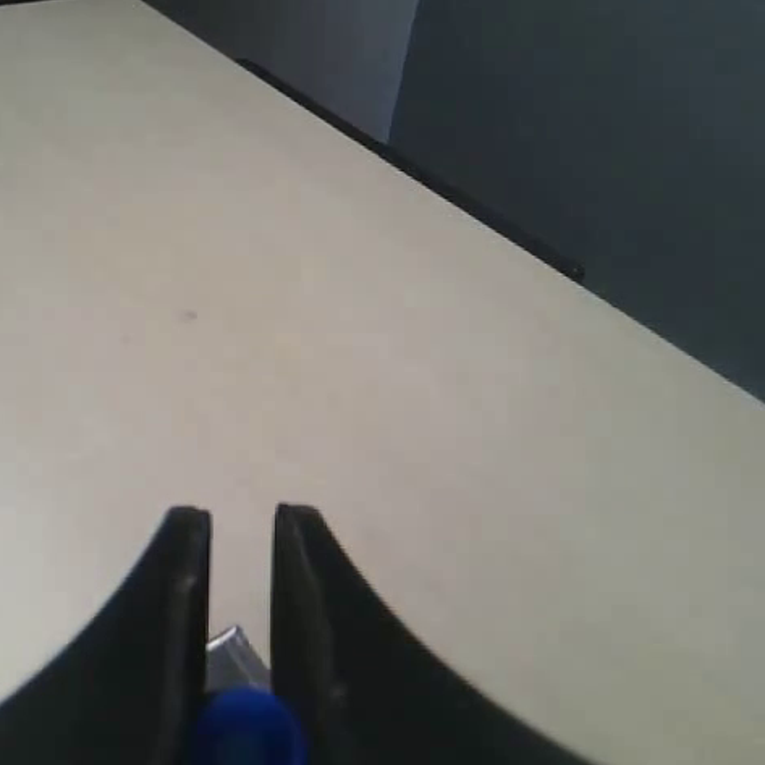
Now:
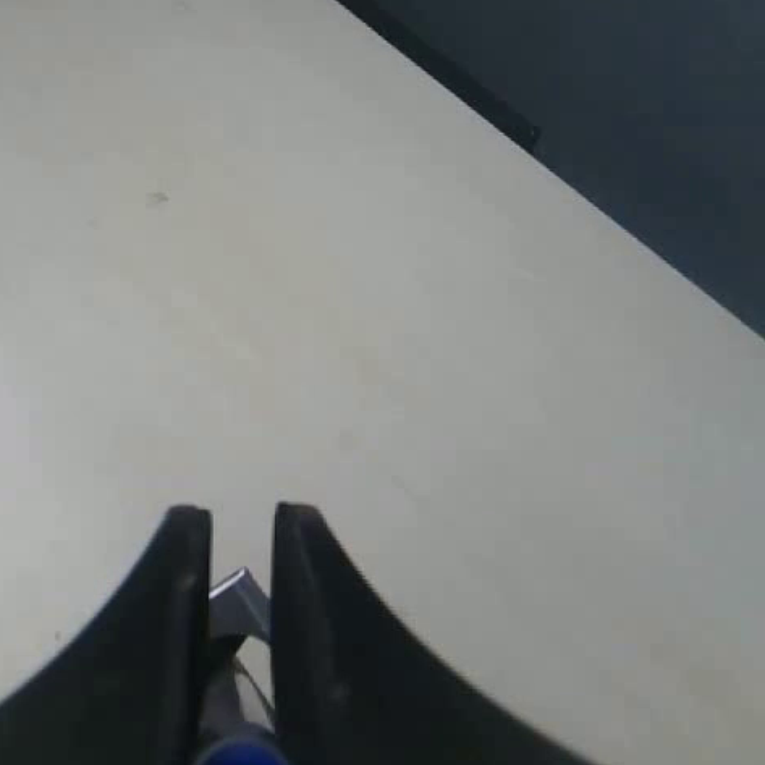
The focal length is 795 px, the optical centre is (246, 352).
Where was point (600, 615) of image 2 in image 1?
[661, 731]
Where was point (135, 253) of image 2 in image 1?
[161, 363]
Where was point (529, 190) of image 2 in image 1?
[557, 301]
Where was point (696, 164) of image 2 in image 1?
[743, 288]
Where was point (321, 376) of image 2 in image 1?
[344, 476]
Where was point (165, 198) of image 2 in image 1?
[193, 314]
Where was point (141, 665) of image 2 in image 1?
on the gripper
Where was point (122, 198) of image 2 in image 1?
[151, 315]
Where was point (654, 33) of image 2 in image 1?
[682, 166]
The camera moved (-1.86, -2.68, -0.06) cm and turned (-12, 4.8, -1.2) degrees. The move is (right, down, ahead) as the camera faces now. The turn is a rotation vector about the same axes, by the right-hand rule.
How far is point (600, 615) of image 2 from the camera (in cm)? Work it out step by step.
In image 1: (661, 731)
Lens distortion: small
With the camera's turn undone = (661, 731) rotated by (12, -4.8, 1.2) degrees = (548, 540)
Disparity in y = 540 - 615 = -75 px
Pixels from centre = 540 - 352 = 188 px
Depth = (focal length * move down - pixels from centre * move ahead) / disparity = (795 * (-2.68) - 188 * (-0.06)) / (-75) = (-2130.6 - (-11.28)) / (-75) = -2119.32 / (-75) = 28.3 cm
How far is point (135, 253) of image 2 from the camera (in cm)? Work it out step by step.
In image 1: (161, 363)
Lens distortion: small
With the camera's turn undone = (161, 363) rotated by (12, -4.8, 1.2) degrees = (92, 191)
Disparity in y = 191 - 253 = -62 px
Pixels from centre = 191 - 352 = -161 px
Depth = (focal length * move down - pixels from centre * move ahead) / disparity = (795 * (-2.68) - (-161) * (-0.06)) / (-62) = (-2130.6 - 9.66) / (-62) = -2140.26 / (-62) = 34.5 cm
